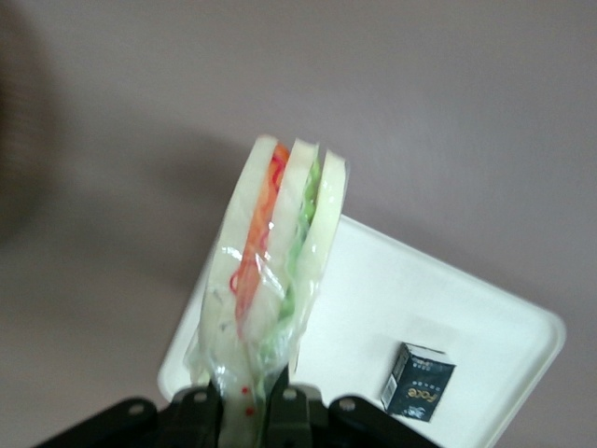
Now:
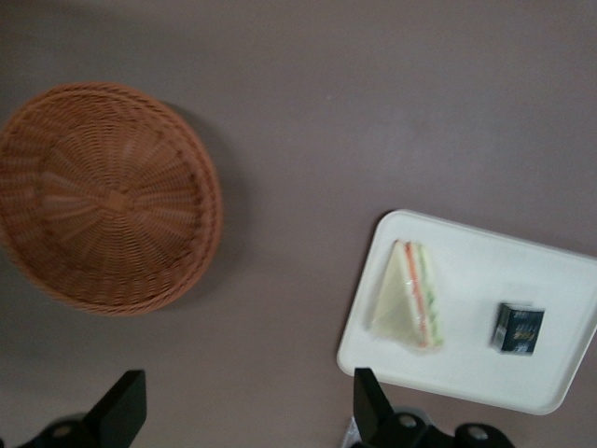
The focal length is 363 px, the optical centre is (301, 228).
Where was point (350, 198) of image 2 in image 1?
[210, 151]
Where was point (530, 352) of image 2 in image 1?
[427, 417]
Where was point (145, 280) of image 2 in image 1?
out of view
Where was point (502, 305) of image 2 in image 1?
[402, 346]
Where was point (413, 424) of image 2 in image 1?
on the gripper
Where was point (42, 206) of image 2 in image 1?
out of view
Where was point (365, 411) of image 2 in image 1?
on the gripper
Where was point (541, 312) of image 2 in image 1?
[451, 365]
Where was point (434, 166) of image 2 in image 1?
[338, 130]
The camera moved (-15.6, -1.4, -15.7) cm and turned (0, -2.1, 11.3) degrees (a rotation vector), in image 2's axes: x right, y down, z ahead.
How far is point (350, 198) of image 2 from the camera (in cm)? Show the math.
Same point in image 1: (210, 151)
Lens distortion: small
With the camera's turn undone = (210, 151) rotated by (0, 2.1, -11.3) degrees = (211, 170)
Parallax in x = 211 − 350 = -139 px
Pixels from centre = 211 − 301 = -90 px
Depth = (focal length × move right − pixels from centre × move ahead) ÷ parallax = (363 × (-15.6) − (-90) × (-15.7)) ÷ (-139) = (-5662.8 − 1413) ÷ (-139) = -7075.8 ÷ (-139) = 50.9 cm
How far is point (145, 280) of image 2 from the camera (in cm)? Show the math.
Same point in image 1: out of view, so can't triangulate
Estimated depth ≈ 49.8 cm
